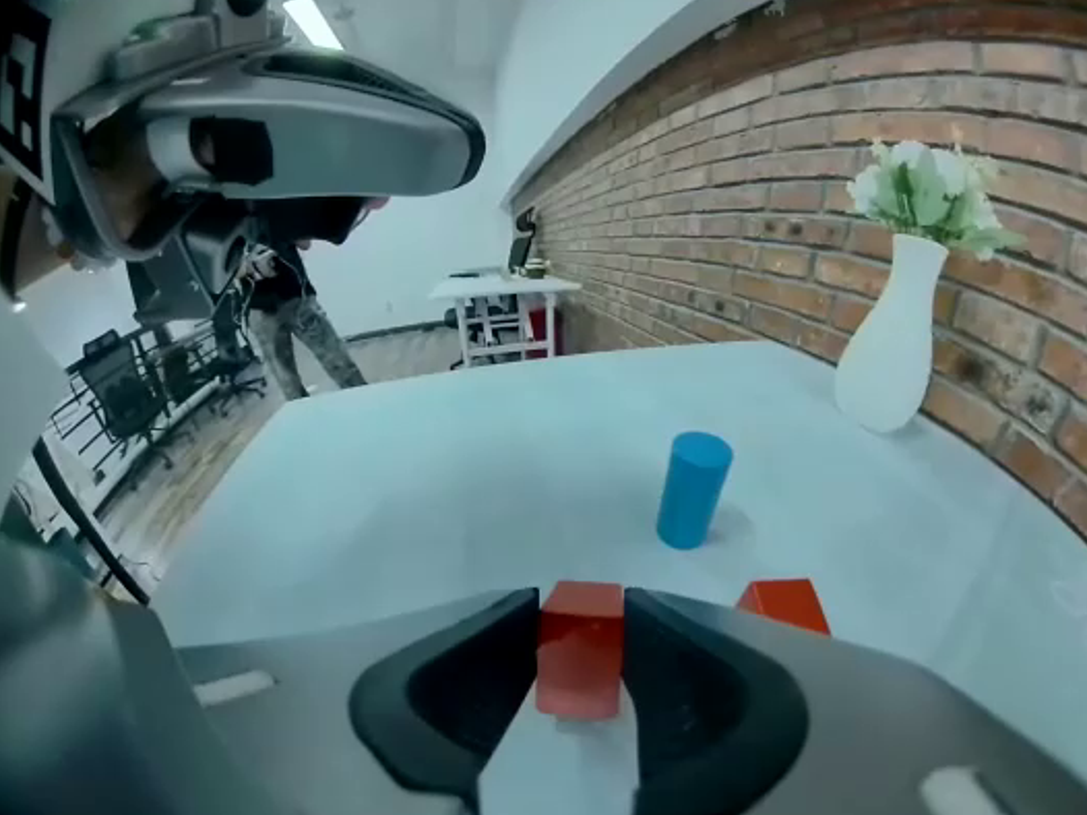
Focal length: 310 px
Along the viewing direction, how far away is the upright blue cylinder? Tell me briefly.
14.7 cm.

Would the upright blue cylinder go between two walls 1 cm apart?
No.

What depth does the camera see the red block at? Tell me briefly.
It's roughly 10.1 cm from the lens.

